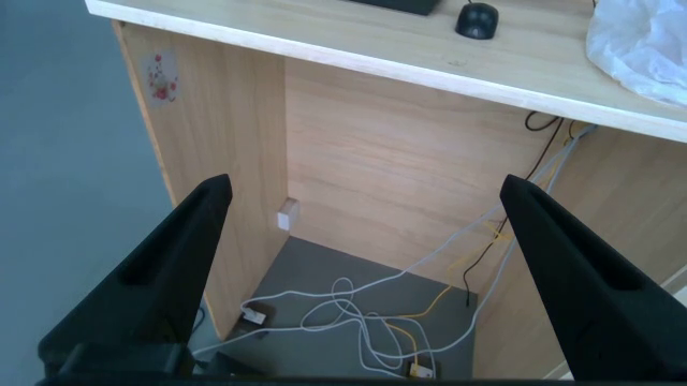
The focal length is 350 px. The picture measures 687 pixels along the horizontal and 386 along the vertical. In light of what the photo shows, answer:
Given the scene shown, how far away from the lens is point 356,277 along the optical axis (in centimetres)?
130.7

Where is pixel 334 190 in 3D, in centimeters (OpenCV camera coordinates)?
(-3.4, -2.9, 116.7)

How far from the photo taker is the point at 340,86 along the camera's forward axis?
924 mm

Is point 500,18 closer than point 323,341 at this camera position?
Yes

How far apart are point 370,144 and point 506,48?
0.60 m

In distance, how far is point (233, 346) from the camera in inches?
44.93

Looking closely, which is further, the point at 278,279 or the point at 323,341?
the point at 278,279

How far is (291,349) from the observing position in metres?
1.14

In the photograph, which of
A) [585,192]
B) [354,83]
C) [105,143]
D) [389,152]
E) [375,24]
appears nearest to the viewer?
[375,24]

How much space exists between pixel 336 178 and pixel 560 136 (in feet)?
2.03

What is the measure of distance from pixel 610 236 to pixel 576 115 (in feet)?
1.36

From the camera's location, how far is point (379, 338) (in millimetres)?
1164

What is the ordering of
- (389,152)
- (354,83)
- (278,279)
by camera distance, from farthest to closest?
1. (278,279)
2. (389,152)
3. (354,83)

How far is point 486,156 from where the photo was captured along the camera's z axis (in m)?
0.94

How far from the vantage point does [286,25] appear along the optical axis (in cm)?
41.2

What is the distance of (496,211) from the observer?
1034mm

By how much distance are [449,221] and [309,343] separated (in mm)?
595

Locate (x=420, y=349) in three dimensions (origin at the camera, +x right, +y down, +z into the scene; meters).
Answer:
(0.242, 0.481, 1.142)

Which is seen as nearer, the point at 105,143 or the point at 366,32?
the point at 366,32

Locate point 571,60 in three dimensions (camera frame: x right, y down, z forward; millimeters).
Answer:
(266, -163, 416)

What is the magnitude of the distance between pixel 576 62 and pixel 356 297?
1.01m

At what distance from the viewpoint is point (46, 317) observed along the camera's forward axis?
46.35 inches

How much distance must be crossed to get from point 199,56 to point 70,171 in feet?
4.03
